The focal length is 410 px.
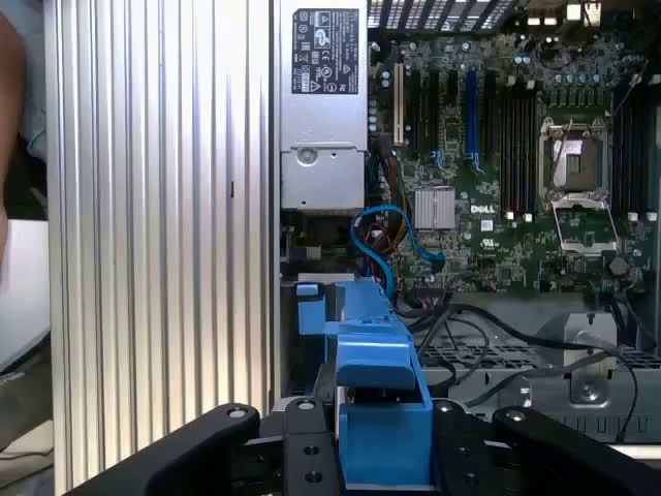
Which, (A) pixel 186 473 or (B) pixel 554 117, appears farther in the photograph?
(B) pixel 554 117

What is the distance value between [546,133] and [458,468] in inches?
18.02

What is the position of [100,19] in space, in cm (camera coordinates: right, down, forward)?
(-26.2, -26.8, 46.3)

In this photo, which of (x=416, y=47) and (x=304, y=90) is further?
(x=416, y=47)

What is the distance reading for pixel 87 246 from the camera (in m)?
0.469

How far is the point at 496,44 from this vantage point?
442 millimetres

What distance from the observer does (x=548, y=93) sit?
0.446 m

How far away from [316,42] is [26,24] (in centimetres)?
43.8

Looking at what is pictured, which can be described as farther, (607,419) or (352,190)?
(607,419)

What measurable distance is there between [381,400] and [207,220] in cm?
39.7

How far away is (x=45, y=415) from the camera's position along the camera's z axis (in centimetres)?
53.0

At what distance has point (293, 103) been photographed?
306mm

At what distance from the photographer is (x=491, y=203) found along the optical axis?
45.2 cm

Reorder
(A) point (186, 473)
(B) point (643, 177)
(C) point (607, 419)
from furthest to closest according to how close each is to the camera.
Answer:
1. (B) point (643, 177)
2. (C) point (607, 419)
3. (A) point (186, 473)

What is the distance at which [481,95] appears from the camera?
44.5 cm

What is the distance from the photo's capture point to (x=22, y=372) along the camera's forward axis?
1.669 feet

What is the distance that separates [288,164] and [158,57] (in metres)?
0.276

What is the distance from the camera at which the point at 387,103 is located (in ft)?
1.450

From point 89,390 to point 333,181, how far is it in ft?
1.285

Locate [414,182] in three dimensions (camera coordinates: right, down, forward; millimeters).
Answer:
(93, -78, 450)

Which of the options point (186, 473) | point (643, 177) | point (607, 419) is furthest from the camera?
point (643, 177)

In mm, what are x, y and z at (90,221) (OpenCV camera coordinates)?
(-276, -37, 468)

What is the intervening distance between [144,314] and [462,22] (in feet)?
1.551
